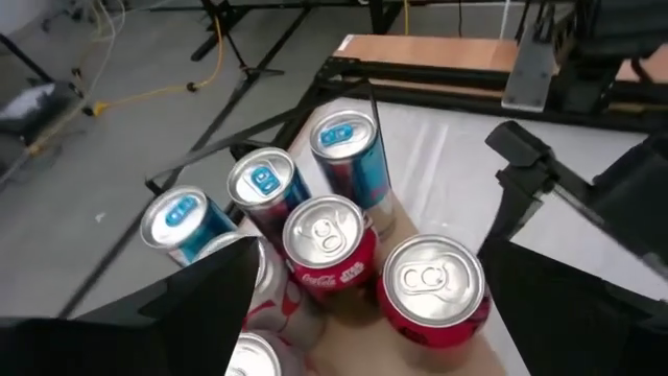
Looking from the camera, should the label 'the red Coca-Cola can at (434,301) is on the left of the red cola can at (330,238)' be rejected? yes
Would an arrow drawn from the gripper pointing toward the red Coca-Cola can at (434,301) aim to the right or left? right
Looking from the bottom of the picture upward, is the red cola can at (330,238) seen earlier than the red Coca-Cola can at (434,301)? no
